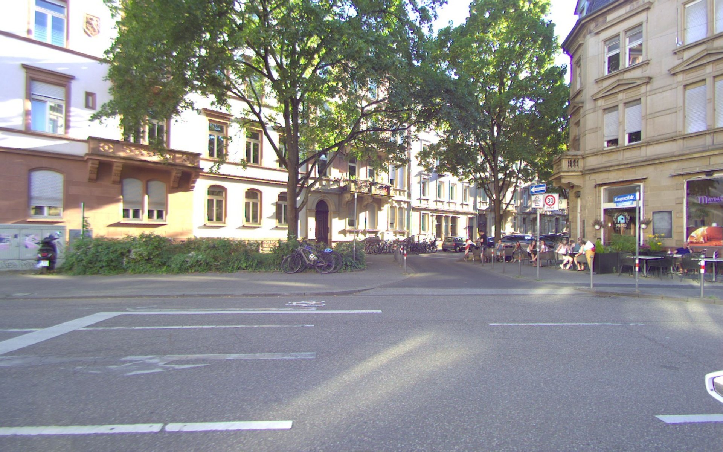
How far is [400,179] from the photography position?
3490 centimetres

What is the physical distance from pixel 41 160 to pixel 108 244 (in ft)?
26.9

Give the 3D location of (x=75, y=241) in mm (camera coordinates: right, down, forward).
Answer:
(-9851, 417, 12662)

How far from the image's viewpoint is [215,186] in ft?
75.3

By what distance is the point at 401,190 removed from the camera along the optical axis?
34.8m

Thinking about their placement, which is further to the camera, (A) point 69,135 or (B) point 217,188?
(B) point 217,188

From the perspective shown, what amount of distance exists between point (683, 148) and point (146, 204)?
25.9 metres

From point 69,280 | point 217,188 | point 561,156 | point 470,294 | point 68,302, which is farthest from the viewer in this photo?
point 217,188

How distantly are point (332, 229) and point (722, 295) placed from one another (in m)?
22.8

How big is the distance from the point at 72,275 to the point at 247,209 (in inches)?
522

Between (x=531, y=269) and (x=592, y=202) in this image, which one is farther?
(x=592, y=202)

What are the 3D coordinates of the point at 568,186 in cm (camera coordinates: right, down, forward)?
(1192, -236, 2165)

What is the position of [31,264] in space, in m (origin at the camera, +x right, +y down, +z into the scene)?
(-12.21, 1.27, 13.61)

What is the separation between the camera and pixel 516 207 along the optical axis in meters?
51.6

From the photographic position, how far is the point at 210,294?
30.9 ft

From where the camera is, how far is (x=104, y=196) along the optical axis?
737 inches

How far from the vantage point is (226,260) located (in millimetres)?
13516

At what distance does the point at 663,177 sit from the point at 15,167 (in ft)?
94.5

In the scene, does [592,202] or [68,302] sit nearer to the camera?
[68,302]

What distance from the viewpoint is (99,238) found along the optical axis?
50.6 ft

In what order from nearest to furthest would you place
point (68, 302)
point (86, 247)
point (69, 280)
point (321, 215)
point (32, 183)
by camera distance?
point (68, 302), point (69, 280), point (86, 247), point (32, 183), point (321, 215)

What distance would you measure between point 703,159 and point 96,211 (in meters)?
27.5

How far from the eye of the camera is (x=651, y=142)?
16.9m
